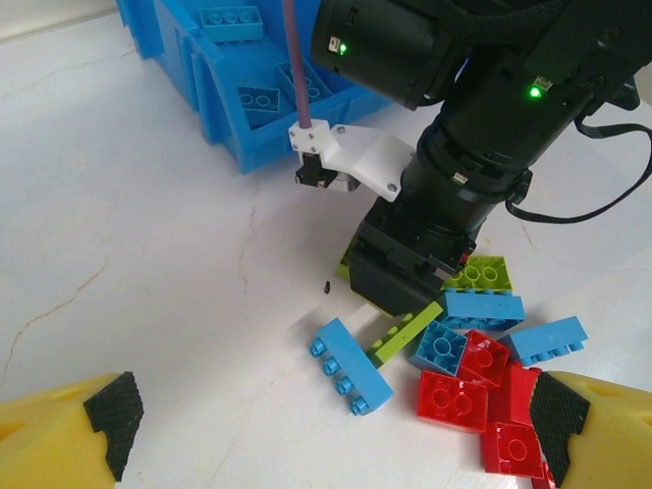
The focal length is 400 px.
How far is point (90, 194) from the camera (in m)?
0.333
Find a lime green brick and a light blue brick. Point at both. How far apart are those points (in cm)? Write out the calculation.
Lime green brick: at (397, 338), depth: about 28.2 cm
Light blue brick: at (440, 346), depth: about 29.9 cm
Offset in the image plane: about 3.7 cm
Depth offset = 29.9 - 28.2 = 1.7 cm
Total distance = sqrt(offset in the image plane^2 + depth offset^2) = sqrt(3.7^2 + 1.7^2) = 4.1 cm
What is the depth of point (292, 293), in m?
0.318
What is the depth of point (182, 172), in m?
0.357
